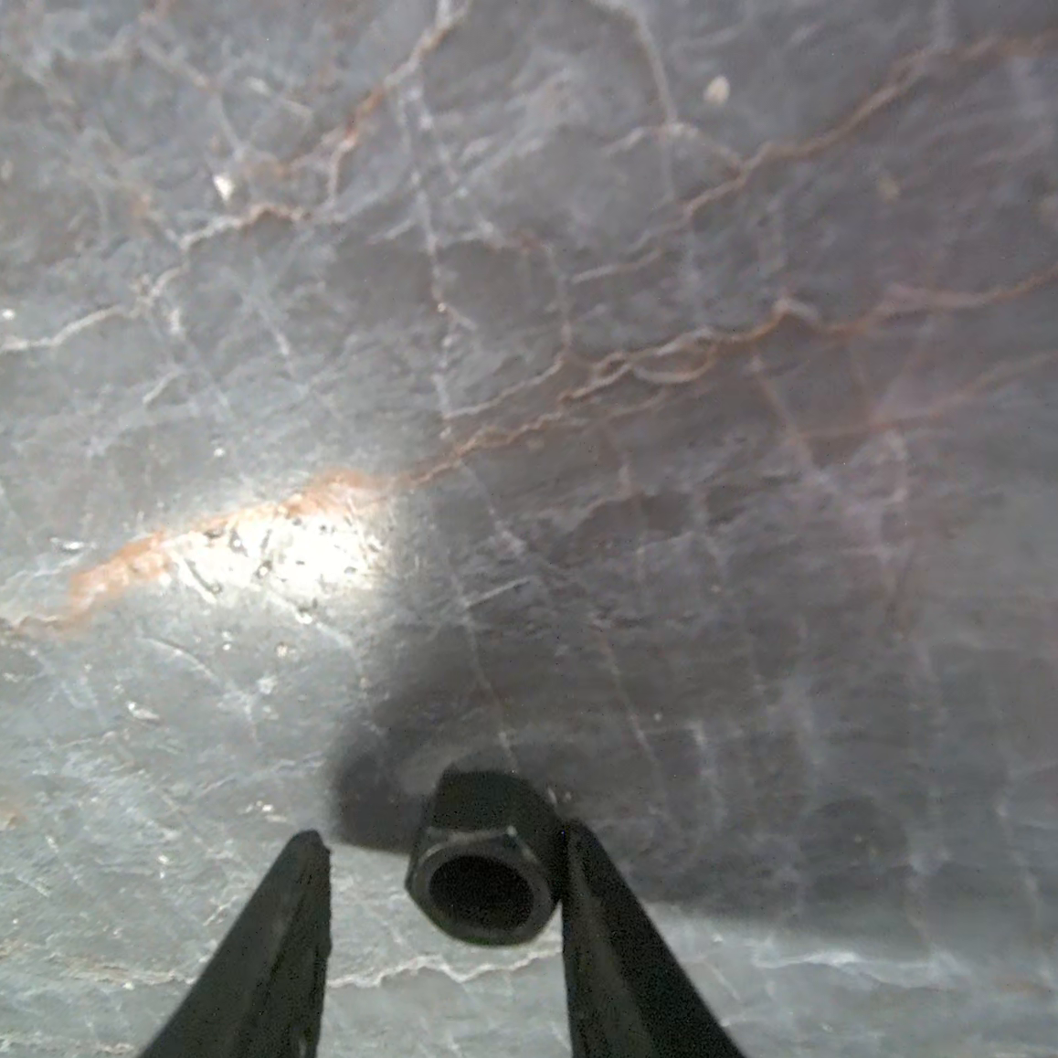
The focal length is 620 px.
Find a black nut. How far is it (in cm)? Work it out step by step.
Position in the image: (488, 847)
Opposite edges: (475, 943), (502, 773)
Size in the image = √((502 - 475)² + (943 - 773)²) = 172 px
True size ≈ 2.5 cm
Distance = focal length · true size / size in the image = 620 · 2.5 / 172 = 9.0 cm
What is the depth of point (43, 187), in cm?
7.3
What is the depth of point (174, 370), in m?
0.078
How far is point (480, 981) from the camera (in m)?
0.110
